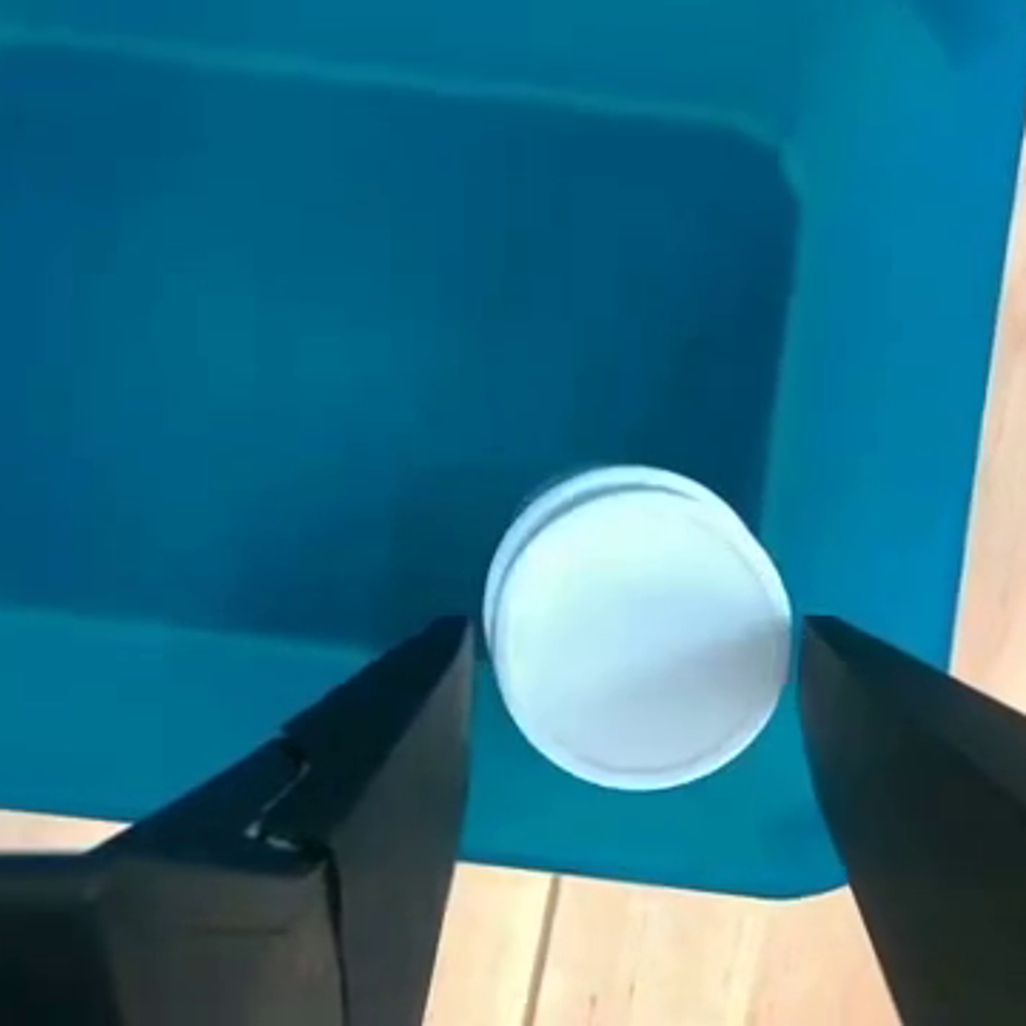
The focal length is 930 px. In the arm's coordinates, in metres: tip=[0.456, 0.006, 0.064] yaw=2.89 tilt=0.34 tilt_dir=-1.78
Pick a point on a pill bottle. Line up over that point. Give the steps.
Pill bottle: at (636, 628)
Spot straight below the gripper: (658, 663)
Error right in the picture ≈ -0.003 m
Error up in the picture ≈ 0.005 m
Picture right, in the arm's axes = (cos(yaw), sin(yaw)) = (cos(2.89), sin(2.89)) = (-0.969, 0.249)
Picture up, in the arm's axes = (-sin(yaw), cos(yaw)) = (-0.249, -0.969)
Move = error right × picture right + error up × picture up = -0.003 × (-0.969, 0.249) + 0.005 × (-0.249, -0.969) = (0.002, -0.006) m
Target = tip + move = (0.456, 0.006) + (0.002, -0.006) = (0.458, 0.000) m
Length of the move = √(0.002² + (-0.006)²) = 0.006 m
Already lined up (within 0.02 m)? 0.006 < 0.02, so yes
